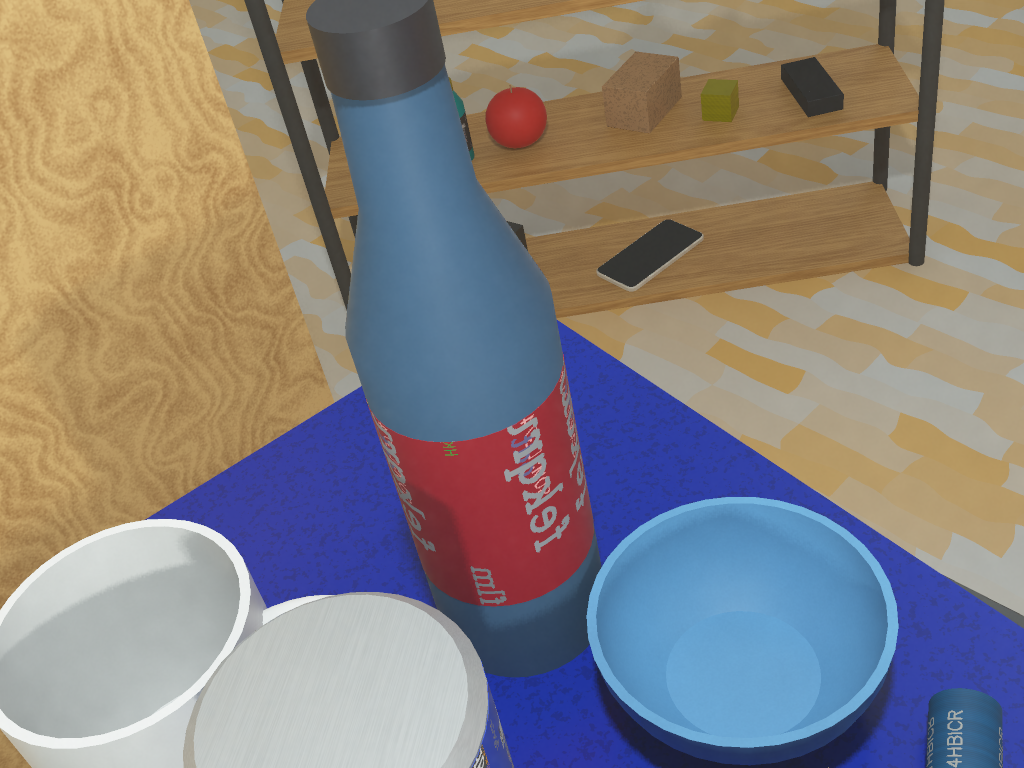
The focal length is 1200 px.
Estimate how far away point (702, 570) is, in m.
0.414
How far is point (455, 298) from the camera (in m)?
0.312
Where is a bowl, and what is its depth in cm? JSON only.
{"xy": [742, 629], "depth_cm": 40.6}
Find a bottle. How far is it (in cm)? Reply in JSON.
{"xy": [457, 350], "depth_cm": 31.7}
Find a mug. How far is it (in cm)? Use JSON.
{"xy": [123, 643], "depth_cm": 39.8}
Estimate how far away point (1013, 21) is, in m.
2.106
